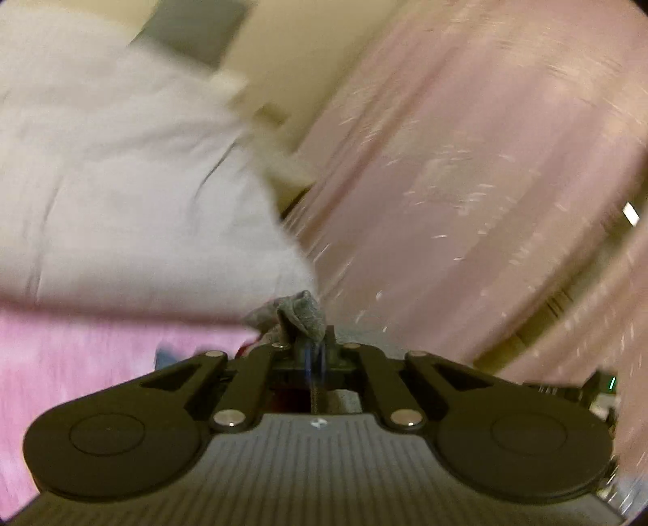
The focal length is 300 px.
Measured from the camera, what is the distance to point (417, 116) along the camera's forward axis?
1235 millimetres

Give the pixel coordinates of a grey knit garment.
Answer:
(302, 313)

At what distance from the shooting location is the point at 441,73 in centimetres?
114.4

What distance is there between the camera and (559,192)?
741mm

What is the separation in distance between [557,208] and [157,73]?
1428mm

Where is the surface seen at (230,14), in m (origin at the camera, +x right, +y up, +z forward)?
(-0.426, 1.159, 1.042)

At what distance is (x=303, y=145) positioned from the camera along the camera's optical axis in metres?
1.851

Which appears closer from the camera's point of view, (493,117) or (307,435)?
(307,435)

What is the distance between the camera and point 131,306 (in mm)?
356

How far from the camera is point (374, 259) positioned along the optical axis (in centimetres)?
126.5

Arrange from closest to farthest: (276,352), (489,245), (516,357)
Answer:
1. (276,352)
2. (516,357)
3. (489,245)

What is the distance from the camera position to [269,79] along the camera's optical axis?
1469mm

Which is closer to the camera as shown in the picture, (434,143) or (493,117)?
(493,117)

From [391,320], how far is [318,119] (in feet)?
4.410

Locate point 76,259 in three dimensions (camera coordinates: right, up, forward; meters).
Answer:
(-0.326, -0.003, 0.309)

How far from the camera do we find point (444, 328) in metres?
0.967

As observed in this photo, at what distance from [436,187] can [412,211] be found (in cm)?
14.1

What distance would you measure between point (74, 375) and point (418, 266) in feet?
3.560
